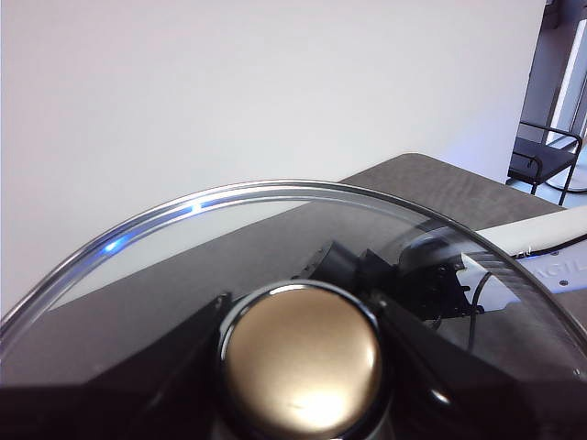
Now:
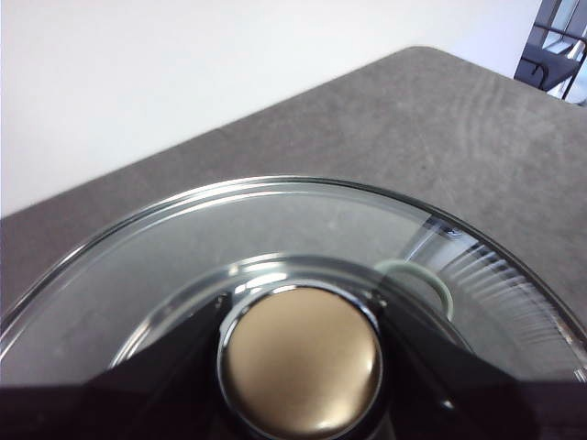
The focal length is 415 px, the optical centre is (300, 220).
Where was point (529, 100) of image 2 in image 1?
[491, 191]
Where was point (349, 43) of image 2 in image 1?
[353, 155]
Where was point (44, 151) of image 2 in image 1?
hidden
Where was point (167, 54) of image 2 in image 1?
[224, 170]
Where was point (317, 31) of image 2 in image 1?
[327, 149]
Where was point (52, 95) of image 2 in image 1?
[153, 198]
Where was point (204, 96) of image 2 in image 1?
hidden
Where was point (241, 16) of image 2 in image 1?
[272, 144]
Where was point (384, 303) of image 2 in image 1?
on the gripper
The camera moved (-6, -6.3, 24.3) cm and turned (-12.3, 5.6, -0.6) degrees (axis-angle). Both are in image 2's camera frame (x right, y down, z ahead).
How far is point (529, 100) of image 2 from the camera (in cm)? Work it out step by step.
In image 1: (491, 191)
Lens distortion: small
With the camera's turn undone = (491, 191) rotated by (12.3, -5.6, 0.6) degrees = (451, 103)
Shift in x = 451 - 529 = -78 px
Pixels from centre = 451 - 300 = 151 px
Depth = (focal length × move right - pixels from centre × move ahead) / shift = (415 × (-6) - 151 × 24.3) / (-78) = (-2490 - 3669.3) / (-78) = -6159.3 / (-78) = 79.0 cm
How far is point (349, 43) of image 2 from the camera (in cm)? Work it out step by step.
In image 1: (353, 155)
Lens distortion: small
With the camera's turn undone = (353, 155) rotated by (12.3, -5.6, 0.6) degrees = (315, 60)
Shift in x = 315 - 349 = -34 px
Pixels from centre = 315 - 300 = 15 px
Depth = (focal length × move right - pixels from centre × move ahead) / shift = (415 × (-6) - 15 × 24.3) / (-34) = (-2490 - 364.5) / (-34) = -2854.5 / (-34) = 84.0 cm
